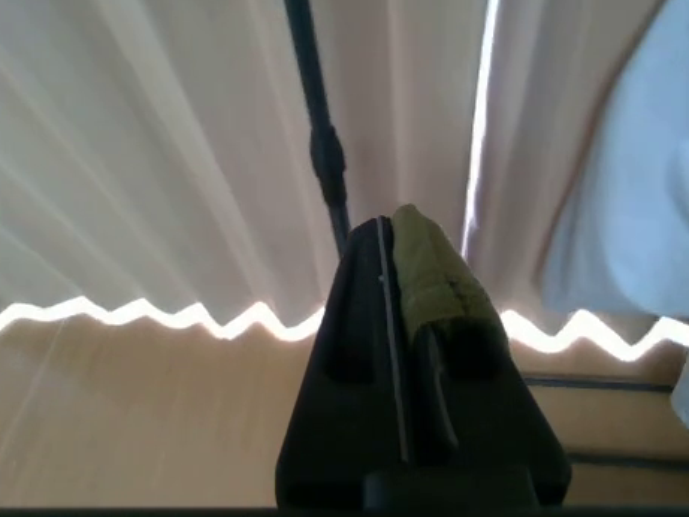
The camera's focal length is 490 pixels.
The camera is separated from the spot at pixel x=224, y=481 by 114 cm.
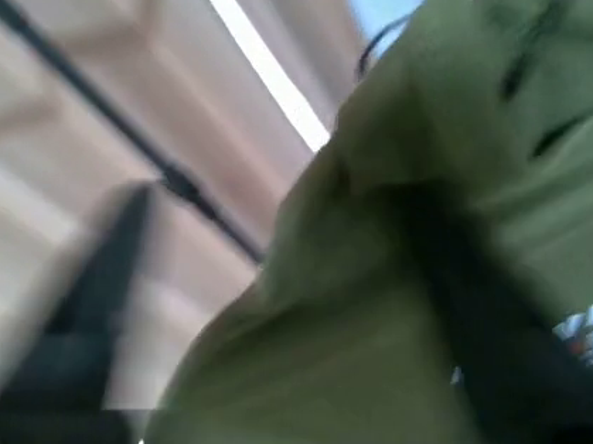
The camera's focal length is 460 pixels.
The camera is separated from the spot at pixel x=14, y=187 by 65 cm.
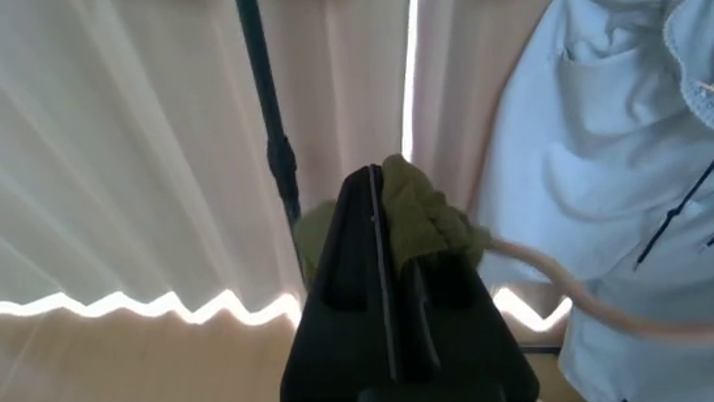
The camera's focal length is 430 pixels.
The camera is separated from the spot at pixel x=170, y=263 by 113 cm.
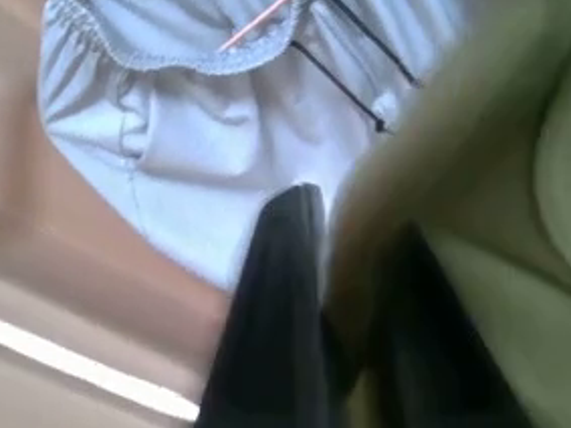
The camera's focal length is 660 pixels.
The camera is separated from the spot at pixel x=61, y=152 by 61 cm.
